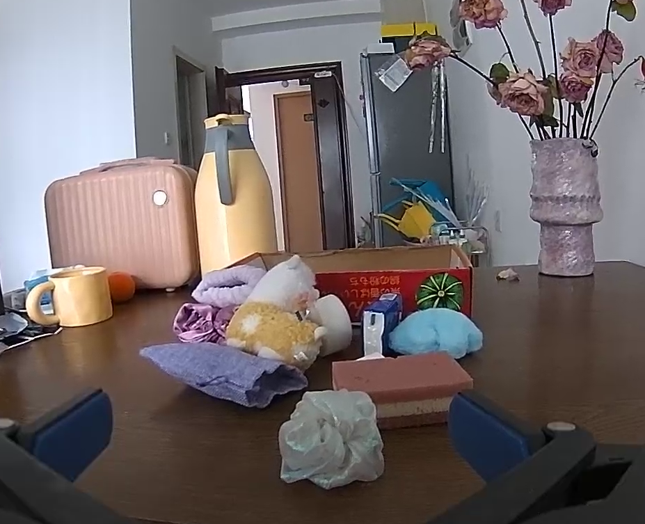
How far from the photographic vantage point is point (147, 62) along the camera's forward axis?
3.25 meters

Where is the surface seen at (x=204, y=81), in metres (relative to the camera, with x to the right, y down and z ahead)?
(-1.065, -1.669, 4.499)

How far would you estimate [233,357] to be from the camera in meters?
0.44

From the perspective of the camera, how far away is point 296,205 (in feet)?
18.14

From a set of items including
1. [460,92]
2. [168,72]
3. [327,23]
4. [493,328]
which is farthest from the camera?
[327,23]

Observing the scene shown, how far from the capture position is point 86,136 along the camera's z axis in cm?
307.0

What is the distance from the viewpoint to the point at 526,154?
5.677 feet

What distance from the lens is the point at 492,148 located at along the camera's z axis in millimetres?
2241

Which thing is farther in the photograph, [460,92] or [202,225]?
[460,92]

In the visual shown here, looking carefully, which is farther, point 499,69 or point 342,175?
point 342,175

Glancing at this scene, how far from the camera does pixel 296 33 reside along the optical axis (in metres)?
4.92

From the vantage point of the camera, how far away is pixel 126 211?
35.91 inches

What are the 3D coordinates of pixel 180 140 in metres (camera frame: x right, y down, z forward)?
(-1.140, -0.987, 4.017)

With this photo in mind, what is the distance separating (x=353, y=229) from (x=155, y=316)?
4.55 m

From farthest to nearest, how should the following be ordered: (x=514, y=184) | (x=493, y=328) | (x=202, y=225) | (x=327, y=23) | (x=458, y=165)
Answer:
(x=327, y=23), (x=458, y=165), (x=514, y=184), (x=202, y=225), (x=493, y=328)

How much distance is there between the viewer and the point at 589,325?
22.17 inches

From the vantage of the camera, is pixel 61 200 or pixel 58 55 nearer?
pixel 61 200

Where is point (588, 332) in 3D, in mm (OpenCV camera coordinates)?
(307, 80, 536)

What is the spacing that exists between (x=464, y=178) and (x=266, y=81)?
2.87 meters

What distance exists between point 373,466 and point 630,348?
347 mm

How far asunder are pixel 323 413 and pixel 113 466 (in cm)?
15.8

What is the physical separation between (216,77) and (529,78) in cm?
445.7

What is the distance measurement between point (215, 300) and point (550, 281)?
0.56 metres
